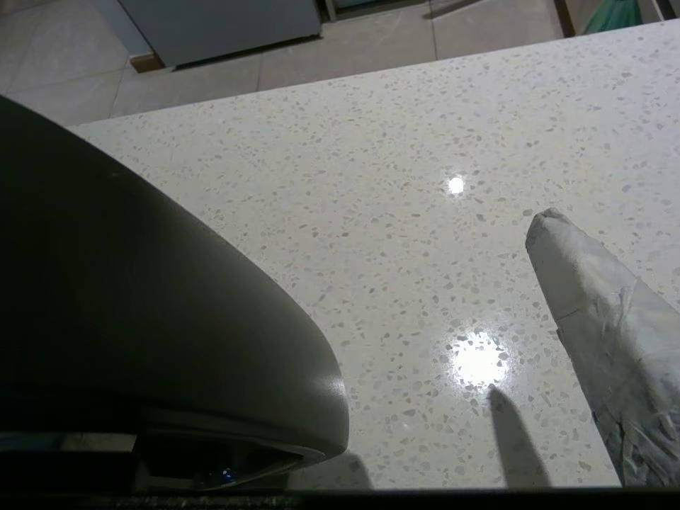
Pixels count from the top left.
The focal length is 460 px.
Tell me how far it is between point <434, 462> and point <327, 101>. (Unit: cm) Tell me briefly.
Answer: ~22.5cm
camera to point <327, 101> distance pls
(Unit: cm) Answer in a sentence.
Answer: I'd estimate 30.3cm.
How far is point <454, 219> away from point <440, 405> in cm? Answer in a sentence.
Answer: I get 9.4cm.
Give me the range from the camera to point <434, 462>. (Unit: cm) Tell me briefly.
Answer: Depth: 19.0cm.
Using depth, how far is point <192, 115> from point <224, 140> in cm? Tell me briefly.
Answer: Looks like 4.3cm.
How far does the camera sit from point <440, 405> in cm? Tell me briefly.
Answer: Roughly 20.0cm.
